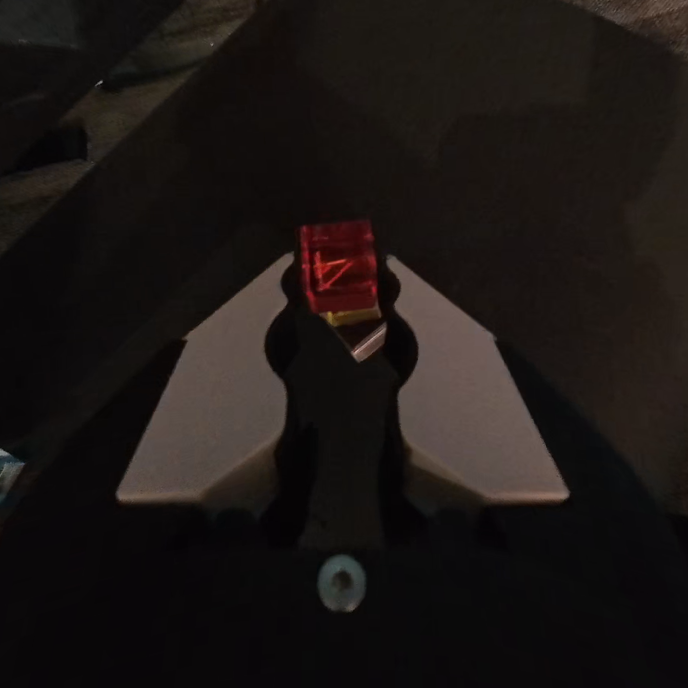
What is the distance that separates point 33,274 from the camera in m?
0.302

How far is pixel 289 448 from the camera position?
74mm

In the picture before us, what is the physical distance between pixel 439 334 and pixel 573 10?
0.316 meters

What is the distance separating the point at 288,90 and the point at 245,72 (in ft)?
0.157

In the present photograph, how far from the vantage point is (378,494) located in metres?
0.244

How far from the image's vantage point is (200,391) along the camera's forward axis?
0.272ft

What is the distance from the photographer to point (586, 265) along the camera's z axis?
24.9 centimetres

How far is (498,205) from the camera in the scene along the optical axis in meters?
0.260

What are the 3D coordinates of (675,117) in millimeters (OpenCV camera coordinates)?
(213, -147, 249)

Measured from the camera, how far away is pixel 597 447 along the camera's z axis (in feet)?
0.240

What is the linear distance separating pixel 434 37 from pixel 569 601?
34.8cm

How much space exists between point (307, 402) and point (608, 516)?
0.203 m

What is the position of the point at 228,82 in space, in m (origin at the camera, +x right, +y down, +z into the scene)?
(-0.095, -0.217, 0.320)

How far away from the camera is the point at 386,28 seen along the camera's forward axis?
291 millimetres

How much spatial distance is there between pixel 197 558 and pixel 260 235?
25.3cm

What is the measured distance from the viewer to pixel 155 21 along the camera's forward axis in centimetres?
31.5

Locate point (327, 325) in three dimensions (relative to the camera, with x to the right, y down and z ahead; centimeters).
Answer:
(-1.1, -1.4, 26.5)
